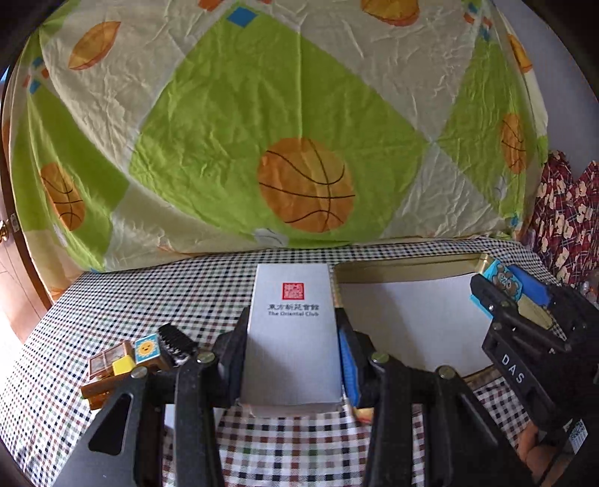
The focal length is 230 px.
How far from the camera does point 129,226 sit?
359 mm

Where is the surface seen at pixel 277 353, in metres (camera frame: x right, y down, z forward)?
(-0.006, 0.040, 0.090)

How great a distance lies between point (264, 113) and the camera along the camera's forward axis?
0.287m

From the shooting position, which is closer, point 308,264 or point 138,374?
point 138,374

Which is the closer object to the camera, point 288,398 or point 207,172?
point 288,398

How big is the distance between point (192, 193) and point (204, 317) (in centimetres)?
19.9

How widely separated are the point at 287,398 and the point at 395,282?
28.7 cm

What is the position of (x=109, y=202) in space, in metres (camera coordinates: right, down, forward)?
(-0.352, -0.102, 0.327)

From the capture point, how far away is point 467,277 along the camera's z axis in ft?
1.003

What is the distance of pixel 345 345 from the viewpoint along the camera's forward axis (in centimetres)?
8.8

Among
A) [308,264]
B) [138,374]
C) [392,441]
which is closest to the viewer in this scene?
[392,441]

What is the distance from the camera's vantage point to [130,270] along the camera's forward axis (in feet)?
1.348

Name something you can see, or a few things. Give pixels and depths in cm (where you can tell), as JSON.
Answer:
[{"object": "basketball-print quilt", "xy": [262, 131], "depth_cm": 30.0}, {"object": "gold tin tray", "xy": [408, 267], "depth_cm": 30.5}, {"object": "silver box", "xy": [294, 337], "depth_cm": 9.5}, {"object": "block", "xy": [504, 281]}]

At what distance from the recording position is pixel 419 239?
1.399 feet

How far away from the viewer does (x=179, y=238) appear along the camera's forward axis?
1.299 ft

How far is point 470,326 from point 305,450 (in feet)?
0.811

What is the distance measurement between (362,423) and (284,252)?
0.328 meters

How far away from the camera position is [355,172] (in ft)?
1.123
